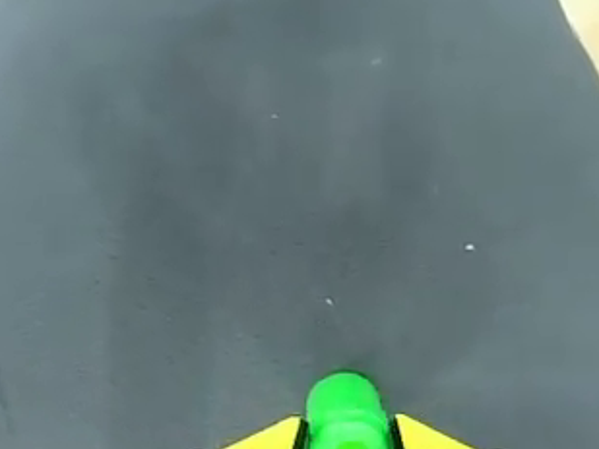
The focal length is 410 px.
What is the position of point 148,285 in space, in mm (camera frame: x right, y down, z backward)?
(-57, 21, -145)

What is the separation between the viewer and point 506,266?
148 millimetres

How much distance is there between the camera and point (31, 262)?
146 millimetres

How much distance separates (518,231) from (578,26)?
1479 mm

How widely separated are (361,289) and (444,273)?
0.108 ft

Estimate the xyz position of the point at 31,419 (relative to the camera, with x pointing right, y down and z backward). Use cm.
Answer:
(-11.8, 7.6, -13.3)

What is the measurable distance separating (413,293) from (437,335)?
0.061 feet

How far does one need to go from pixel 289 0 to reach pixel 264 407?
173 mm

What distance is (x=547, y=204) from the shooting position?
0.154 metres

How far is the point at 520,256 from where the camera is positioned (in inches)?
5.88

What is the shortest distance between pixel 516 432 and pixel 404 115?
0.140 m

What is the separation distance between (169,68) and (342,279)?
11.5cm

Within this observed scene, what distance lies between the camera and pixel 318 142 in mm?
157

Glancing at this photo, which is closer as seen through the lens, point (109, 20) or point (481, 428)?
point (481, 428)

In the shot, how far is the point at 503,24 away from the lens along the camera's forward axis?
0.568 feet

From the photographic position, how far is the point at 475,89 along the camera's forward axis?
0.538ft

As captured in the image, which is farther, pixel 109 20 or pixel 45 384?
pixel 109 20

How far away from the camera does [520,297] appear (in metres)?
0.146

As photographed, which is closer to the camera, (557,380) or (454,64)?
(557,380)

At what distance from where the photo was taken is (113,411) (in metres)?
0.135

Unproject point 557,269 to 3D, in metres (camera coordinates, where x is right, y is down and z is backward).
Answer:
(0.108, 0.017, -0.148)
